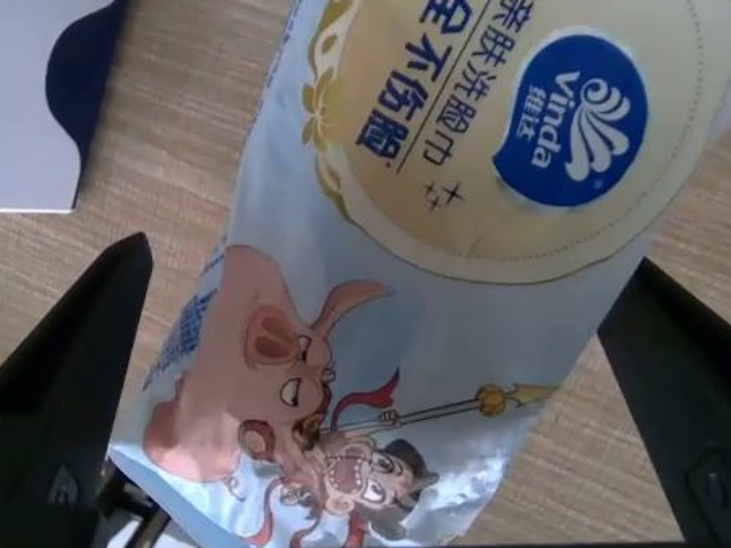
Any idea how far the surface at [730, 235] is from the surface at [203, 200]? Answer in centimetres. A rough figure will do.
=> 17 cm
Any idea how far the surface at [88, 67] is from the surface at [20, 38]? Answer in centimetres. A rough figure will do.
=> 3 cm
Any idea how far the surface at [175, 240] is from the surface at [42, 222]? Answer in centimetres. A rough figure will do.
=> 6 cm
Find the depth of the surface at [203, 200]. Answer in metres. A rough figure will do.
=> 0.19 m
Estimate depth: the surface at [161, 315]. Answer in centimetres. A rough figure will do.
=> 20 cm
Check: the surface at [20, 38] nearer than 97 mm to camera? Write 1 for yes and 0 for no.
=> 0
